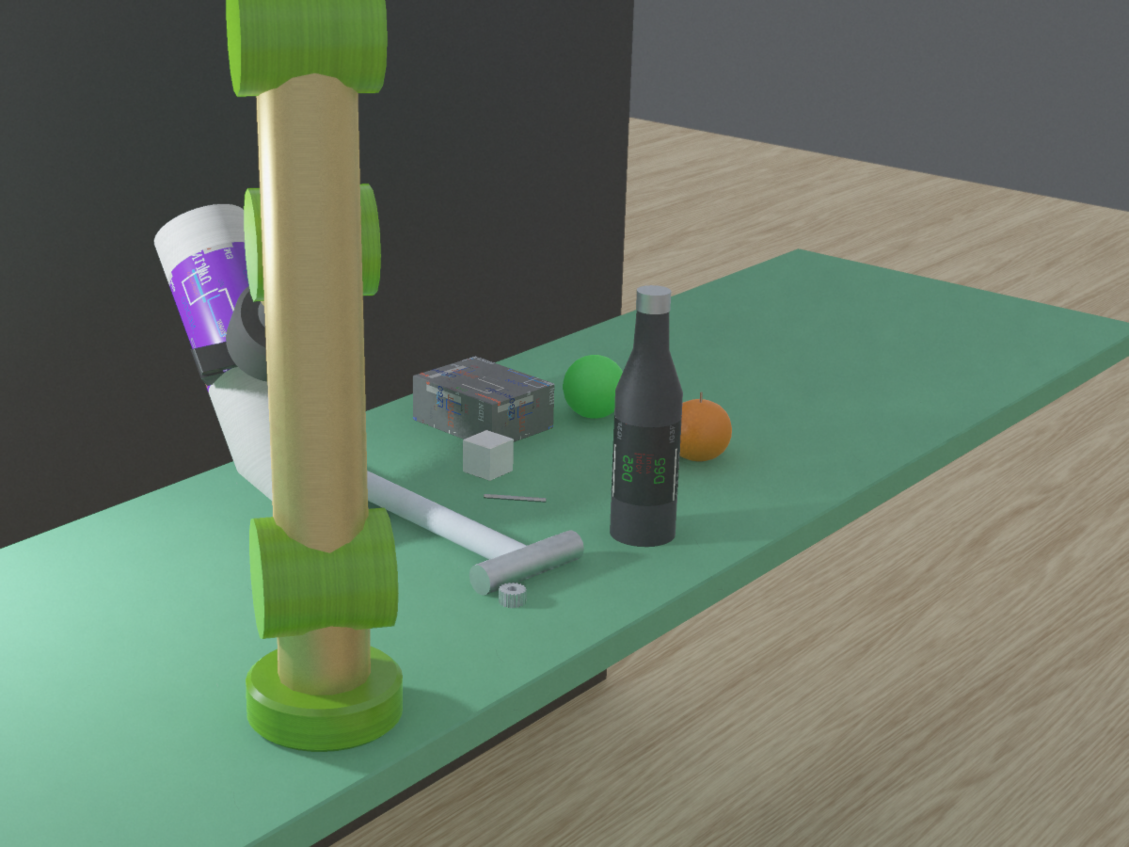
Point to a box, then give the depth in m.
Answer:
(483, 400), 1.931 m

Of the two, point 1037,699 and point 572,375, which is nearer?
point 572,375

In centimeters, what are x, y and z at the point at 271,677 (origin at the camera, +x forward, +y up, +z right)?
(141.8, -18.6, -21.5)

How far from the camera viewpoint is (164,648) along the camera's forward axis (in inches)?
60.16

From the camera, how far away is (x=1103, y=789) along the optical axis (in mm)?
2862

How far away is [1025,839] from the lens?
8.960 feet

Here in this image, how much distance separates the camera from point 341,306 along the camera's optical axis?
1.32 m

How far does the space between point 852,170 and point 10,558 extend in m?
5.12

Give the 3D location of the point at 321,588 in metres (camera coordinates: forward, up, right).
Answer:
(1.354, -0.116, -0.170)

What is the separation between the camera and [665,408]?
66.53 inches

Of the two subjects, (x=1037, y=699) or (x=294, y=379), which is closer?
(x=294, y=379)

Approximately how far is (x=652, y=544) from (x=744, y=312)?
71.4 centimetres

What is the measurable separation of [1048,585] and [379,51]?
2514 millimetres

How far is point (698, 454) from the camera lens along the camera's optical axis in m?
1.90

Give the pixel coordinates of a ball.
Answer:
(592, 386)

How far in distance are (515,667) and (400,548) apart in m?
0.24

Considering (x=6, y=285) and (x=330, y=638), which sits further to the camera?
(x=6, y=285)

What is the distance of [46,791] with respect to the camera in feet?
4.36

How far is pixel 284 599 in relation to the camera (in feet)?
4.42
